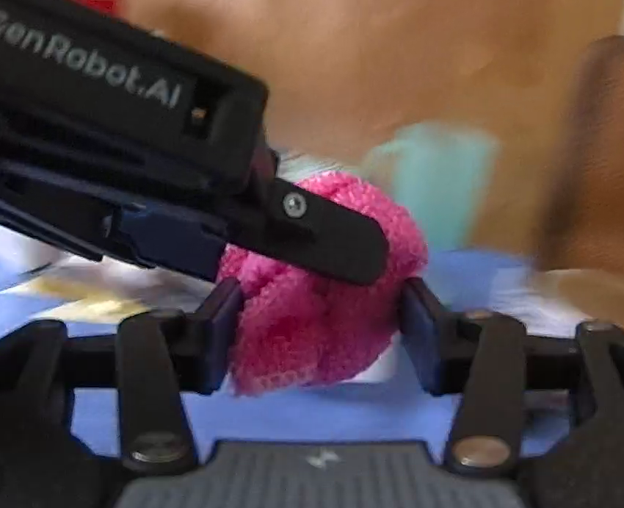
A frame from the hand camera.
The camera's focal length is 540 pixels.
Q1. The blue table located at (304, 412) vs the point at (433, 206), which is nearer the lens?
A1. The blue table located at (304, 412) is closer.

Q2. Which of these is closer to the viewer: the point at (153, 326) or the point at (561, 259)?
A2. The point at (153, 326), it seems.

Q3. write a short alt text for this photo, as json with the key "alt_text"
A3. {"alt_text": "a black robot gripper holding a fuzzy pink cloth over a blue surface, with a blurry background"}

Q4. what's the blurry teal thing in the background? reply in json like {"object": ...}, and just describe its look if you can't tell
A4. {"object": "unclear, a blurry teal item that looks like a cup or jug"}

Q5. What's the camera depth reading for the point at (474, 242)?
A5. 54.5 centimeters or so.

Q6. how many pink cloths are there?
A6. just one

